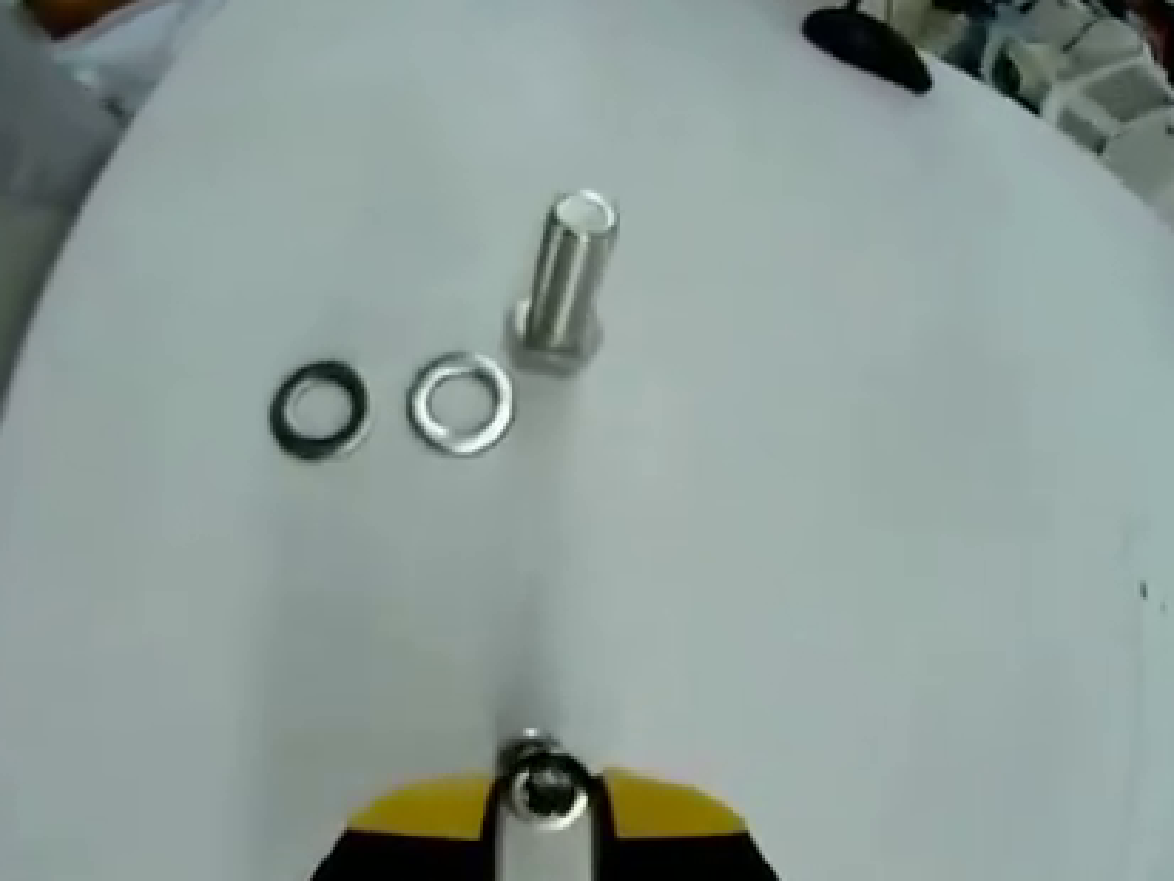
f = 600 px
### Grasp planning: width of the small washer located at 459,365?
around 33mm

### Tell me the distance between the camera and the small washer located at 459,365.
around 196mm

